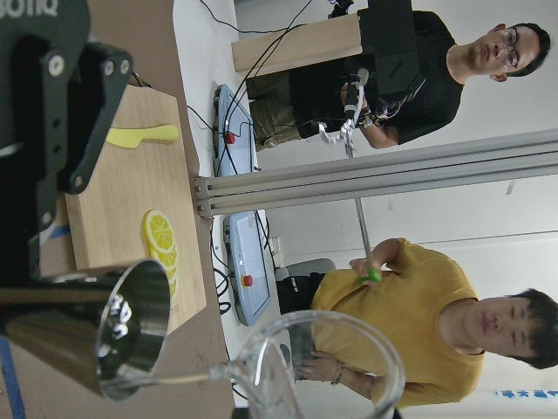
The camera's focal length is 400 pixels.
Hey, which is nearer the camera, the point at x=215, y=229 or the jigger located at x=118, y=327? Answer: the jigger located at x=118, y=327
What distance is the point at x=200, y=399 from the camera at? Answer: 24.3 inches
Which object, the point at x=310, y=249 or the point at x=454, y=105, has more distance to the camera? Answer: the point at x=310, y=249
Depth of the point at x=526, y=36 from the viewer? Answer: 55.7 inches
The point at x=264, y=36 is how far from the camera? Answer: 48.6 inches
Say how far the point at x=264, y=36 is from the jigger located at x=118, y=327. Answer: 48.4 inches
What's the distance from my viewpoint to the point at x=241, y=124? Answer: 45.3 inches
